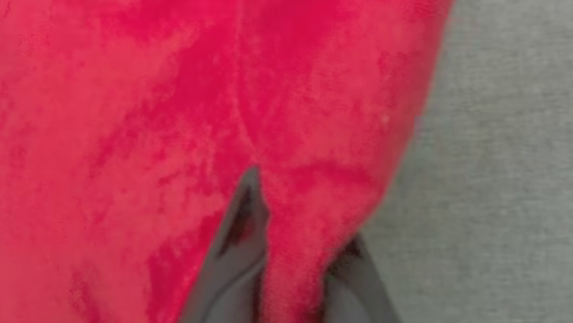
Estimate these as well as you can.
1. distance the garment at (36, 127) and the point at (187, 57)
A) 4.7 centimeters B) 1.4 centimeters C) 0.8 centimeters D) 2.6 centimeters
A) 4.7 centimeters
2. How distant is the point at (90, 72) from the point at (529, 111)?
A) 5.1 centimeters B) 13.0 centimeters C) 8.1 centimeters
B) 13.0 centimeters
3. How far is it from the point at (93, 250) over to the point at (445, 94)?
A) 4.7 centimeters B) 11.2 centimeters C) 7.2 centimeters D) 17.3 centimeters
B) 11.2 centimeters
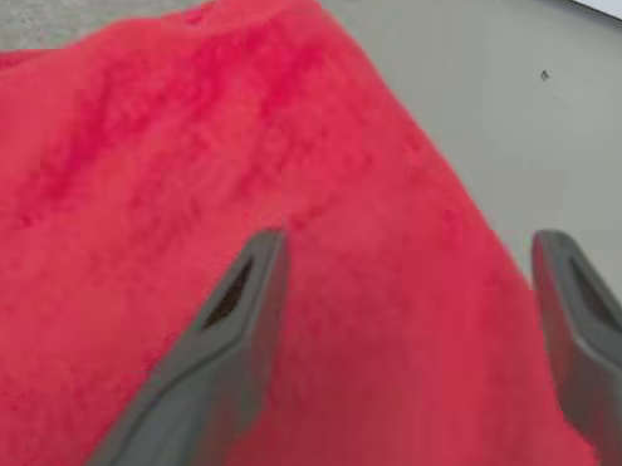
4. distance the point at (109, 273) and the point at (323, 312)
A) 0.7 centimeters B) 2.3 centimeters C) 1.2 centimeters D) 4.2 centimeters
D) 4.2 centimeters
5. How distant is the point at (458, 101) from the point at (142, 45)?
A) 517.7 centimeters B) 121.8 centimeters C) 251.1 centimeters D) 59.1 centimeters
D) 59.1 centimeters
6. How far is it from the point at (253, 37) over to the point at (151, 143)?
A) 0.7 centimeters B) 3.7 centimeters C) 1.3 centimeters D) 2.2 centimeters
B) 3.7 centimeters
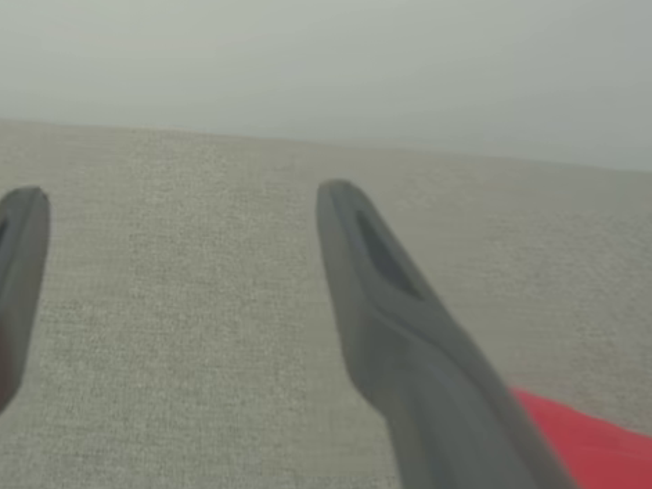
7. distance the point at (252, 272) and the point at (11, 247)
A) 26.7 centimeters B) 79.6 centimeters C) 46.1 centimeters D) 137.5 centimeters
A) 26.7 centimeters
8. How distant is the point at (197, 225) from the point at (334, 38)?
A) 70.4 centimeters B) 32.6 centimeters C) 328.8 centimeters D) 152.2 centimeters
B) 32.6 centimeters
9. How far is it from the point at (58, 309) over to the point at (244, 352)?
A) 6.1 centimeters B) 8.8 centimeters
B) 8.8 centimeters
